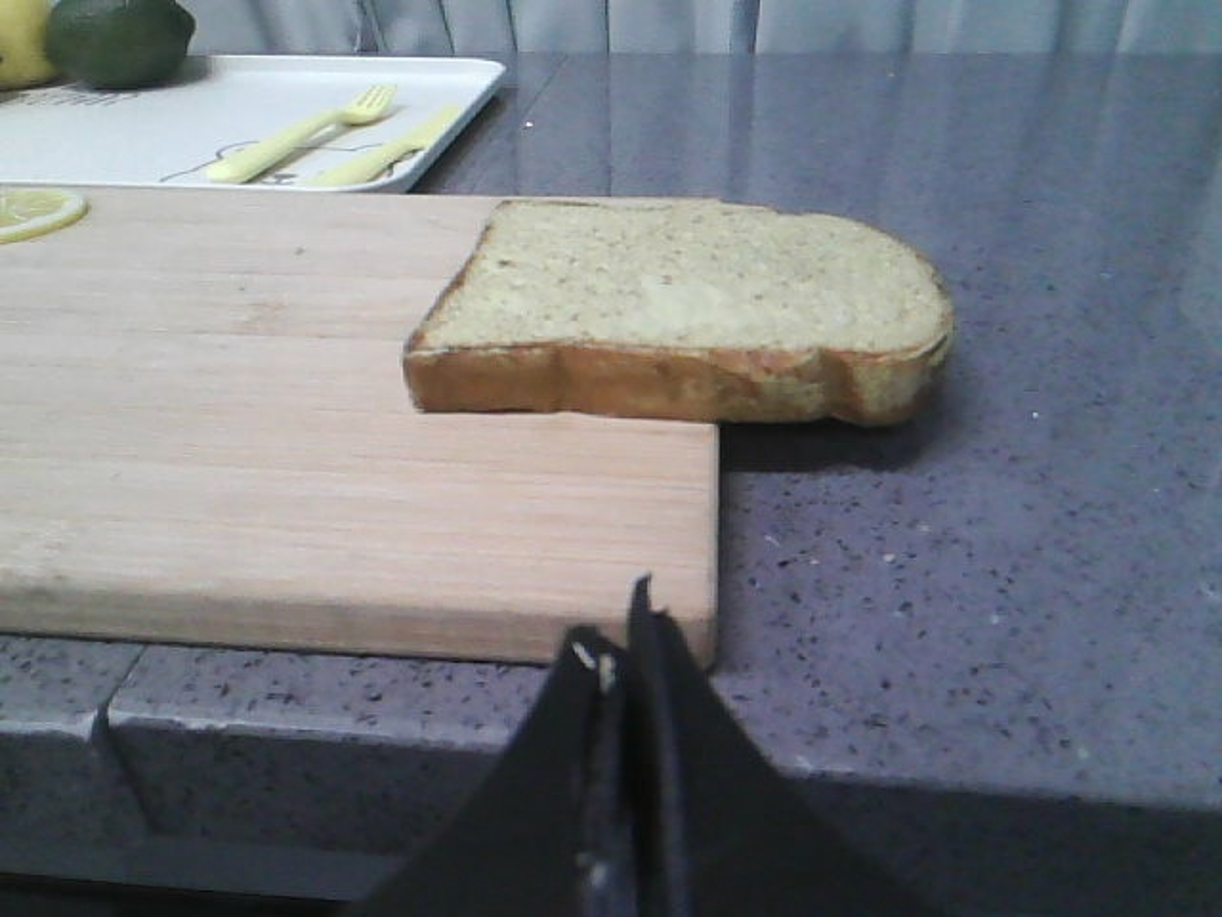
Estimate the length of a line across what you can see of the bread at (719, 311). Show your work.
True size: about 14.0 cm
Endpoints: (438, 300), (951, 321)
Size in the image = sqrt((951 - 438)^2 + (321 - 300)^2) = 513 px
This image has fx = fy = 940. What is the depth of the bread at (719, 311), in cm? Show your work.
Distance from the camera = focal length * true size / size in the image = 940 * 14.0 / 513 = 25.7 cm
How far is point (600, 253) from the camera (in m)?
0.294
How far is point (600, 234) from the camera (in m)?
0.306
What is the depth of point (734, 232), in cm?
30.6
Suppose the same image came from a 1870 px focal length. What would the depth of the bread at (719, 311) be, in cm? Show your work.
Distance from the camera = focal length * true size / size in the image = 1870 * 14.0 / 513 = 51.0 cm
